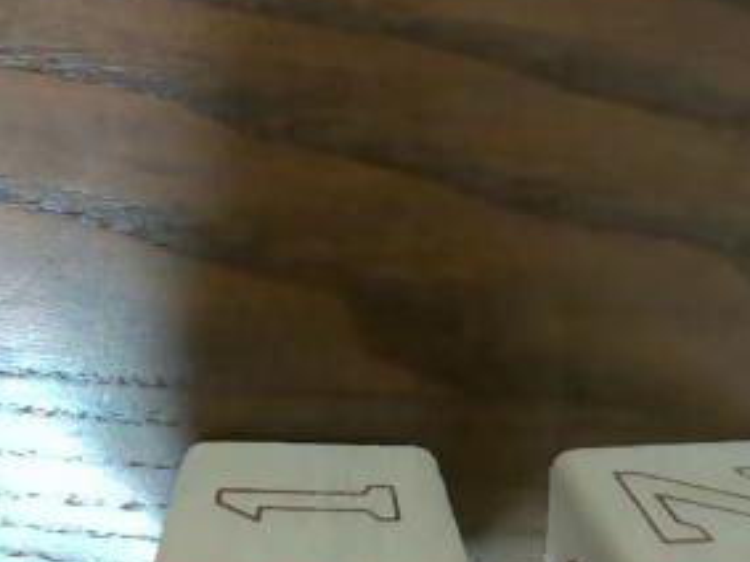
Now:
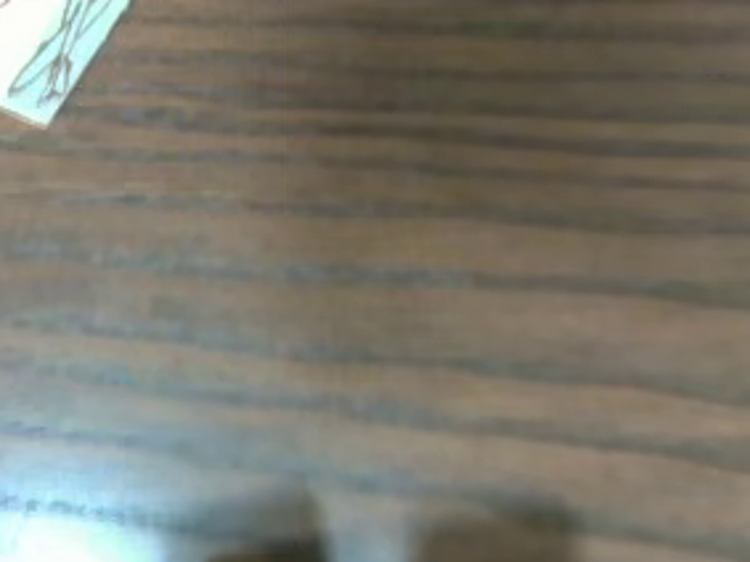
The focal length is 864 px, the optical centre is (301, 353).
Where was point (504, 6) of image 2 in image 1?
out of view
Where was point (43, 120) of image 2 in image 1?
out of view
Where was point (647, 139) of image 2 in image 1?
out of view
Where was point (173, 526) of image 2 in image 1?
[191, 248]
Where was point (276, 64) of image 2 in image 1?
out of view
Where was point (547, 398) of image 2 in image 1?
out of view
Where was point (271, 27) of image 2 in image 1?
out of view
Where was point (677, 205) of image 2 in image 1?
out of view
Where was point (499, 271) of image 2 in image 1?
out of view
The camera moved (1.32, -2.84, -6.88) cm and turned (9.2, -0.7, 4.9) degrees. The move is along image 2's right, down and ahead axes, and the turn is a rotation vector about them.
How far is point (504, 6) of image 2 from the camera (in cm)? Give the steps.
In image 1: out of view, so can't triangulate
Depth ≈ 15.3 cm
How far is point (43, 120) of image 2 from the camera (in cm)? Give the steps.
In image 1: out of view, so can't triangulate
Depth ≈ 15.3 cm
